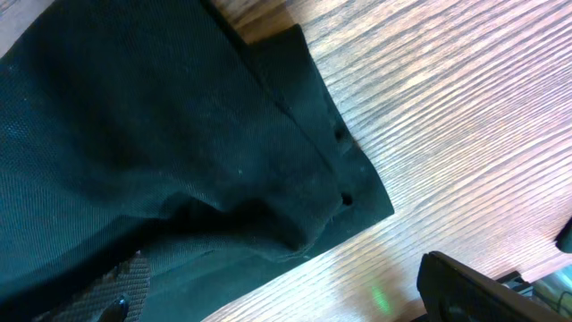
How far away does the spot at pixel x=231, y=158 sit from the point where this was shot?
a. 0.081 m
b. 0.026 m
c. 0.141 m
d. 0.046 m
c. 0.141 m
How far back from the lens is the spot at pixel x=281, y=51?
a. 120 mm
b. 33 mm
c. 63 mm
a. 120 mm
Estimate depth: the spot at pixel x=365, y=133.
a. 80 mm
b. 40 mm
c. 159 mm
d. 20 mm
c. 159 mm
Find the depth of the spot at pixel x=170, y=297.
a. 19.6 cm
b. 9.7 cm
a. 19.6 cm
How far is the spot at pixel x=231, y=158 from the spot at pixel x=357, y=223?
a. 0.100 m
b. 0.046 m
a. 0.100 m
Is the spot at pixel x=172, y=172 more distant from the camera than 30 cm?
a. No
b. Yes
a. No
